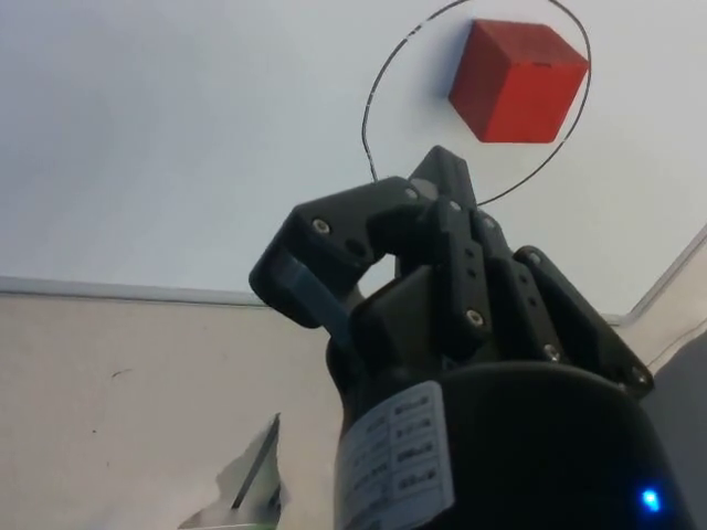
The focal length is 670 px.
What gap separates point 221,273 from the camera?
477 mm

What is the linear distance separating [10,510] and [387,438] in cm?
62.1

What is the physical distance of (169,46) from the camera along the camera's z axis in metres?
0.356

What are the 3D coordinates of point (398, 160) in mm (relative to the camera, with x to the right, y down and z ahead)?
(29, -78, 449)

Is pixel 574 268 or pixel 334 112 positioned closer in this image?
pixel 334 112

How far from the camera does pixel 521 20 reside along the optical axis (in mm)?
398

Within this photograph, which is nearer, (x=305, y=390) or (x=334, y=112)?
(x=334, y=112)

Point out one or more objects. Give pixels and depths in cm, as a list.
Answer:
- white label (392,457): 11.3 cm

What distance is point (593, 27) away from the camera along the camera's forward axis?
414mm

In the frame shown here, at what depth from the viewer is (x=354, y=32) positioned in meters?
0.376

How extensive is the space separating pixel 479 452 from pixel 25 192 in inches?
14.26

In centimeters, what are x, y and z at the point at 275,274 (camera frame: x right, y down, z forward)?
(-1.9, -0.1, 16.3)

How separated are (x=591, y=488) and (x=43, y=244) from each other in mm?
393

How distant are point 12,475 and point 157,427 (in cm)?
12.8

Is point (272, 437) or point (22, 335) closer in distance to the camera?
point (22, 335)

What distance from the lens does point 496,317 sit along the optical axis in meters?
0.161

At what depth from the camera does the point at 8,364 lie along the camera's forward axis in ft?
1.614

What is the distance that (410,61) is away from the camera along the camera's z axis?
0.398m
